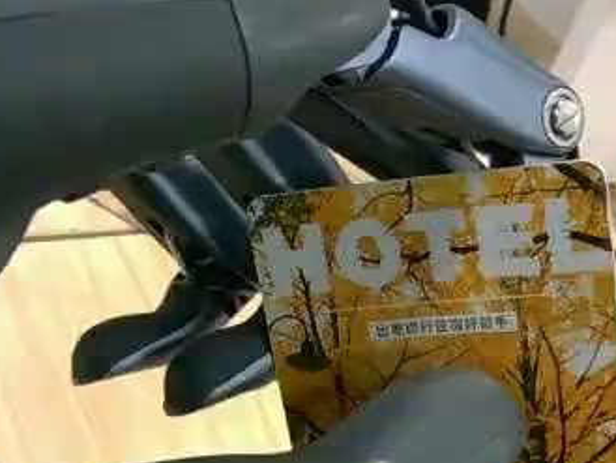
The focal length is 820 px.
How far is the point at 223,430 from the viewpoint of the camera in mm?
266

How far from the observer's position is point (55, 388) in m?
0.259

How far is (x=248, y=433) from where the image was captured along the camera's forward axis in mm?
268

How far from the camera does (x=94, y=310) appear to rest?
0.943 ft

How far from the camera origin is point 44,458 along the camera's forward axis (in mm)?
239
